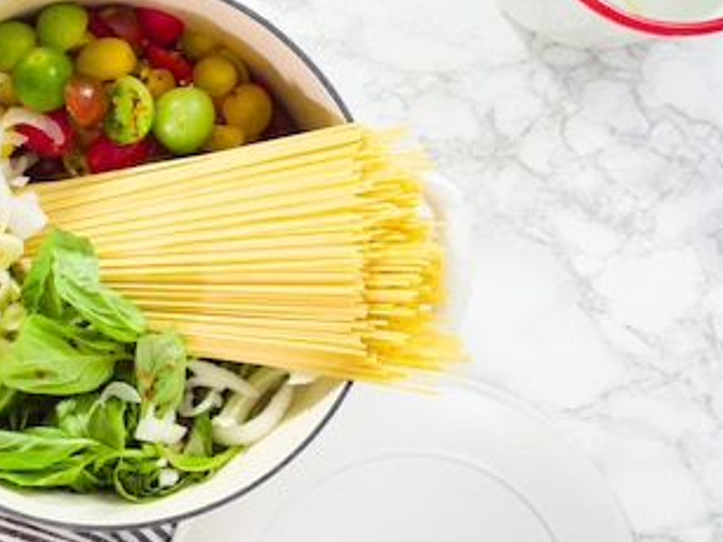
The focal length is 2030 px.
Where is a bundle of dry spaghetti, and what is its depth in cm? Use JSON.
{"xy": [279, 250], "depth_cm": 93.6}
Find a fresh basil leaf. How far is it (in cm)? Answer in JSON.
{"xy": [22, 453], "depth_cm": 91.5}
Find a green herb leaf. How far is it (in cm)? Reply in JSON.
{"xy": [57, 359], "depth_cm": 91.3}
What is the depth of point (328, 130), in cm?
92.5
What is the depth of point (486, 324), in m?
1.068
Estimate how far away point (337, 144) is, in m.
0.923
